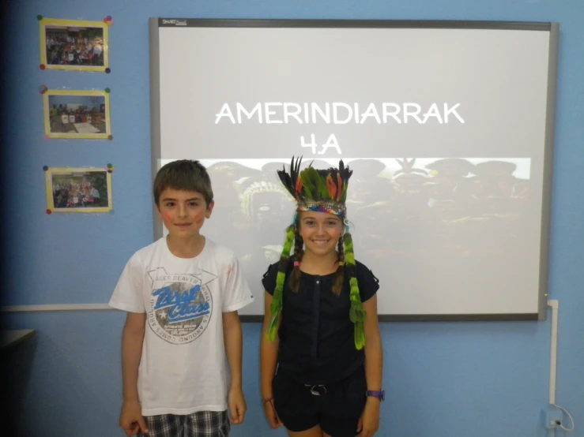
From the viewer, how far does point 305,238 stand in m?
1.32

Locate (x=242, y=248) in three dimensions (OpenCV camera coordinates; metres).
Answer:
(-0.21, 0.12, 1.65)

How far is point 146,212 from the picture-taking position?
1656mm

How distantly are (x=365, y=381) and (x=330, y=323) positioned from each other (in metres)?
0.26

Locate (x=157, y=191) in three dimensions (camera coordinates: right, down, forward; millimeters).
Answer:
(-431, -87, 1262)

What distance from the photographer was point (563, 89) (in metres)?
1.69

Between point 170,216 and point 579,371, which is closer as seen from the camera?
point 170,216

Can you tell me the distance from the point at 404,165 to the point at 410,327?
70 centimetres

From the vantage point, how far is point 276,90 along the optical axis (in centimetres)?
161

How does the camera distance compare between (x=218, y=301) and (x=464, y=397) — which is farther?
(x=464, y=397)

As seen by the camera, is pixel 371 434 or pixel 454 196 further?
pixel 454 196

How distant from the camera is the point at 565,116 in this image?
1.70 metres

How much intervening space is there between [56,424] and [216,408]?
930 millimetres

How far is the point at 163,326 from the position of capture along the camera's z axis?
1.26 m

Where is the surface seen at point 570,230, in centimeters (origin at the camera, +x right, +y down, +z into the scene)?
(122, 5, 172)

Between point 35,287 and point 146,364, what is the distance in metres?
0.75

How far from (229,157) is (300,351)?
81cm

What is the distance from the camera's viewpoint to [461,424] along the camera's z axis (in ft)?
5.76

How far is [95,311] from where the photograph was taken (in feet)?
5.50

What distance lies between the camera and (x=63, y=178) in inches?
64.1

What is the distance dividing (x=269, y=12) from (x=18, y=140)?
116 cm
